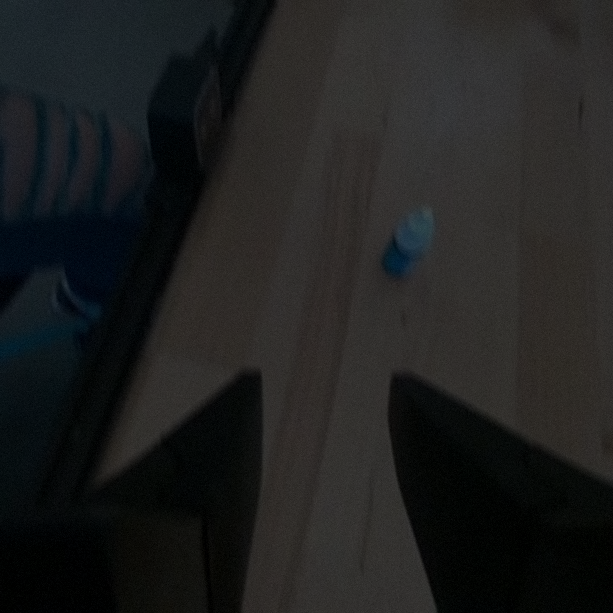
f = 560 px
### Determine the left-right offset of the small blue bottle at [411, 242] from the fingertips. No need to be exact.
right: 56 mm

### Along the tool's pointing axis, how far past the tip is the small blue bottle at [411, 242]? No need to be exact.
183 mm

